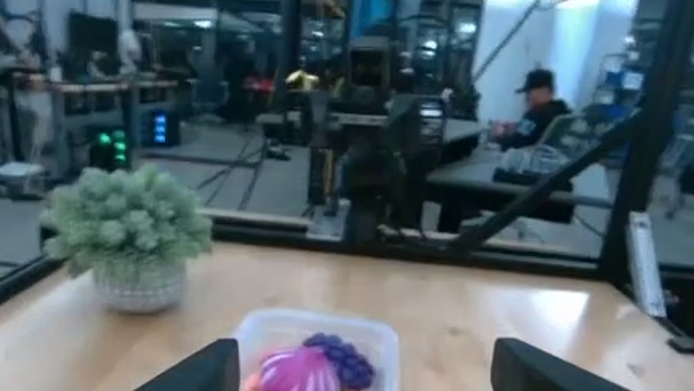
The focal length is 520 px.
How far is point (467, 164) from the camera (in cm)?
115.8
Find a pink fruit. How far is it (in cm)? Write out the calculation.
Location: (298, 375)
Opposite edges: (262, 383), (335, 375)
Apparent size = √((335 − 262)² + (383 − 375)²) = 73 px
Actual size ≈ 5.0 cm
Distance = focal length × actual size / apparent size = 520 × 5.0 / 73 = 35.6 cm
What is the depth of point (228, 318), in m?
0.532
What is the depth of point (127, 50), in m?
3.989
